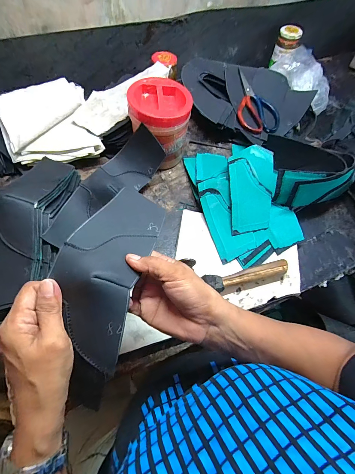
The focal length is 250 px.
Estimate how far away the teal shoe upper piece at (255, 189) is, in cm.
47.8
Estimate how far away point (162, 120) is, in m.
0.457
